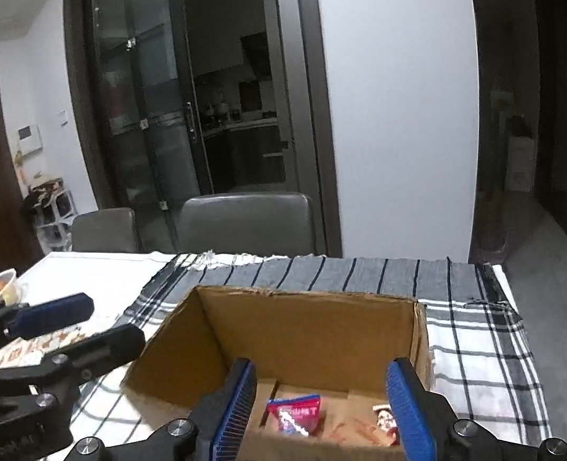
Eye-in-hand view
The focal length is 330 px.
**Question:** Need depth of the spot at pixel (x=371, y=93) from the camera. (Unit: meters) Leave out the unit.
**Answer:** 1.2

**Question:** Depth of the spot at pixel (x=145, y=63) from the viewer (meters)? Leave out the unit.
**Answer:** 1.5

**Question:** the spot at pixel (x=41, y=284) or the spot at pixel (x=80, y=134) nearer to camera
**Answer:** spot at pixel (x=41, y=284)

**Question:** I'd like to know which is nearer the camera: the spot at pixel (x=489, y=63) or the spot at pixel (x=186, y=44).
**Answer:** spot at pixel (x=186, y=44)

